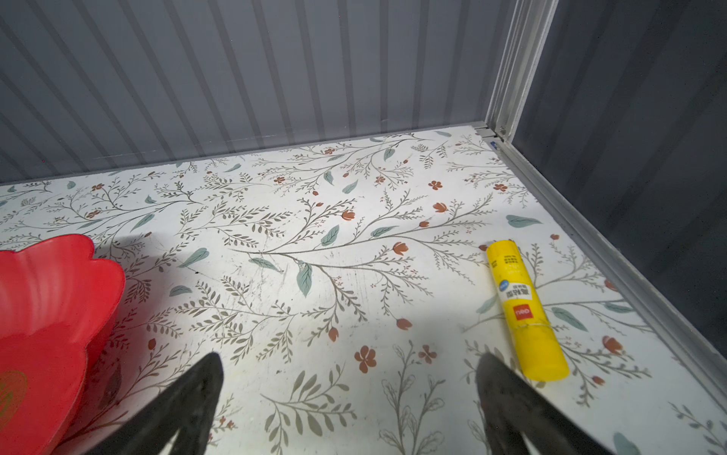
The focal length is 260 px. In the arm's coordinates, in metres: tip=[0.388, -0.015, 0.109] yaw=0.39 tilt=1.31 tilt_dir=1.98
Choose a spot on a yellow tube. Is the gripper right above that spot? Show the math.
Yellow tube: pixel (541, 357)
Where the gripper would land: (360, 434)
Offset right in the image: about 0.115 m
Offset up in the image: about 0.028 m
Image right, in the arm's axes = (cos(yaw), sin(yaw)) = (cos(0.39), sin(0.39)) = (0.925, 0.380)
Image up, in the arm's axes = (-sin(yaw), cos(yaw)) = (-0.380, 0.925)
Move = offset right * image right + offset up * image up = 0.115 * (0.925, 0.380) + 0.028 * (-0.380, 0.925) = (0.096, 0.070) m
Target = tip + move = (0.388, -0.015) + (0.096, 0.070) = (0.484, 0.055) m
Length of the move = sqrt(0.096^2 + 0.070^2) = 0.119 m
Lined up (within 0.02 m)? 0.119 >= 0.02, so no
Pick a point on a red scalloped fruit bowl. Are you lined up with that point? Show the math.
Red scalloped fruit bowl: pixel (61, 289)
Where the gripper would land: (360, 434)
Offset right in the image: about -0.276 m
Offset up in the image: about 0.104 m
Image right, in the arm's axes = (cos(yaw), sin(yaw)) = (cos(0.39), sin(0.39)) = (0.925, 0.380)
Image up, in the arm's axes = (-sin(yaw), cos(yaw)) = (-0.380, 0.925)
Move = offset right * image right + offset up * image up = -0.276 * (0.925, 0.380) + 0.104 * (-0.380, 0.925) = (-0.295, -0.009) m
Target = tip + move = (0.388, -0.015) + (-0.295, -0.009) = (0.093, -0.024) m
Length of the move = sqrt((-0.295)^2 + (-0.009)^2) = 0.295 m
Lined up (within 0.02 m)? 0.295 >= 0.02, so no
